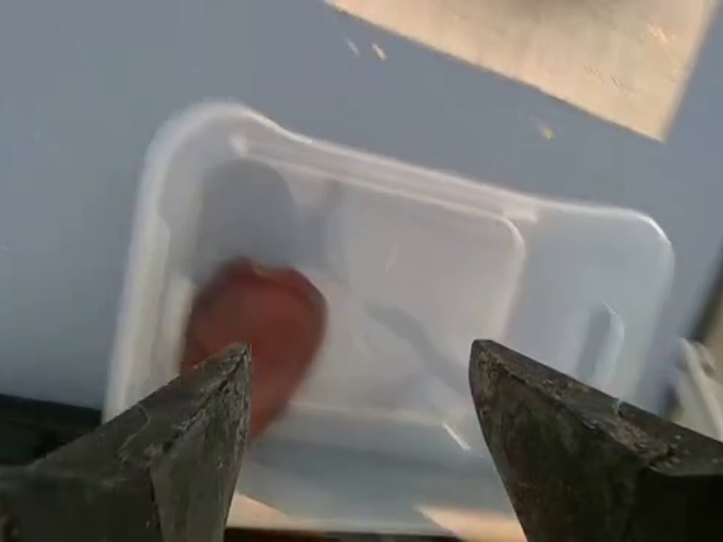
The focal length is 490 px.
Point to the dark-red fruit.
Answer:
(256,331)

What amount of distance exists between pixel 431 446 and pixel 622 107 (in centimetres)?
21.3

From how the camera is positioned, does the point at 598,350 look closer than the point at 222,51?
No

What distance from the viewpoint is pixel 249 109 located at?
0.214 m

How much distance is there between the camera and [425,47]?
23.2 cm

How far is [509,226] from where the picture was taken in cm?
26.5

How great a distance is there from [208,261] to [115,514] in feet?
0.606

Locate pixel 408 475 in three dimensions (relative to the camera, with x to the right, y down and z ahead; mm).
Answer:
(25, 111, 266)

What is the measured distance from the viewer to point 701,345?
12.77 inches

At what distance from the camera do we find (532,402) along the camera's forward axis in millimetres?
85

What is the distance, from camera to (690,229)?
0.302m

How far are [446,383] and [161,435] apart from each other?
22.9 cm

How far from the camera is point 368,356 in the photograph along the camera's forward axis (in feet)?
0.841

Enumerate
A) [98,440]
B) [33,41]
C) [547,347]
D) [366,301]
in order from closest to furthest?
[98,440] < [33,41] < [366,301] < [547,347]

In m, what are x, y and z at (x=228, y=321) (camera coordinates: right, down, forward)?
(-0.050, 0.019, 0.180)

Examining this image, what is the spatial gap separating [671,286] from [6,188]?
35.7cm

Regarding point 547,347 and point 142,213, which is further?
point 547,347

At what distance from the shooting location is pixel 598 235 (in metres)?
0.283
